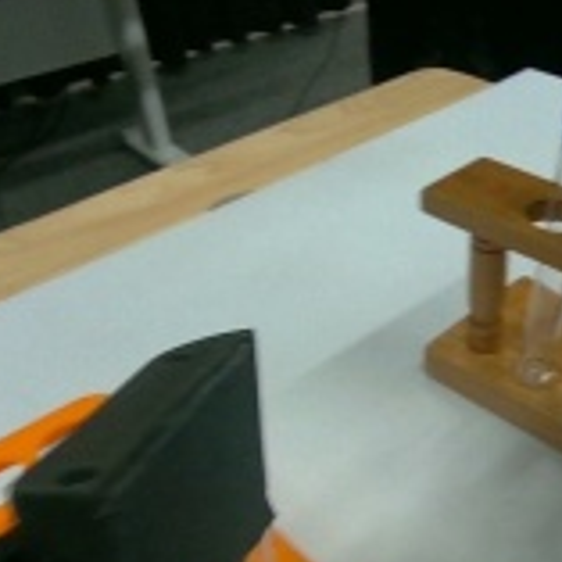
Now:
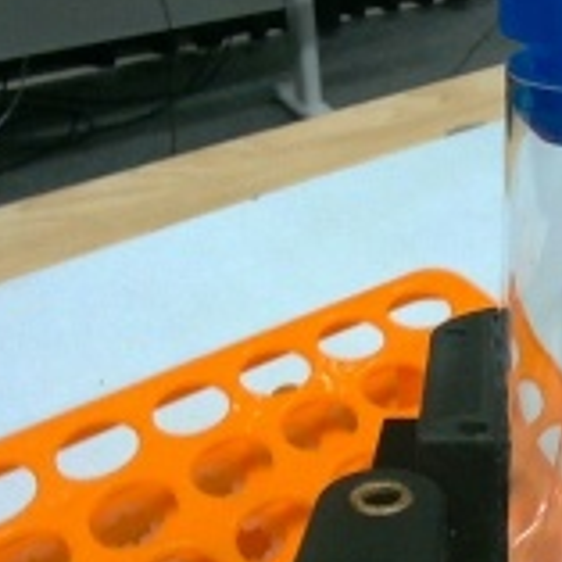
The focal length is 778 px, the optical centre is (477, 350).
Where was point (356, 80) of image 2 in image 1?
[207, 118]
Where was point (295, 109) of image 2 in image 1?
[145, 154]
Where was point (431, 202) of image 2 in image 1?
[170, 291]
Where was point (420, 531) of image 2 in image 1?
on the gripper
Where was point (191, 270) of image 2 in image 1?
out of view
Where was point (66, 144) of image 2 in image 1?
out of view
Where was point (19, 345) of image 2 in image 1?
out of view
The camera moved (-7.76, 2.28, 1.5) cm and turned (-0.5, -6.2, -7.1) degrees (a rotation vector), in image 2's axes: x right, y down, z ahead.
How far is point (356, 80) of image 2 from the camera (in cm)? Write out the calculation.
Match in image 1: (207, 118)
Lens distortion: small
Without the rotation = (207, 118) rotated by (0.5, 6.2, 7.1) degrees = (327, 92)
Parallax in x = 327 - 356 = -29 px
Pixels from centre = 327 - 477 = -150 px
Depth = (focal length * move right - pixels from centre * move ahead) / parallax = (778 * (-7.76) - (-150) * 1.5) / (-29) = (-6037.28 - (-225)) / (-29) = -5812.28 / (-29) = 200.4 cm
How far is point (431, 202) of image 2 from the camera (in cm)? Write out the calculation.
Match in image 1: (170, 291)
Lens distortion: small
Without the rotation = (170, 291) rotated by (0.5, 6.2, 7.1) degrees = (273, 255)
Parallax in x = 273 - 431 = -158 px
Pixels from centre = 273 - 477 = -204 px
Depth = (focal length * move right - pixels from centre * move ahead) / parallax = (778 * (-7.76) - (-204) * 1.5) / (-158) = (-6037.28 - (-306)) / (-158) = -5731.28 / (-158) = 36.3 cm
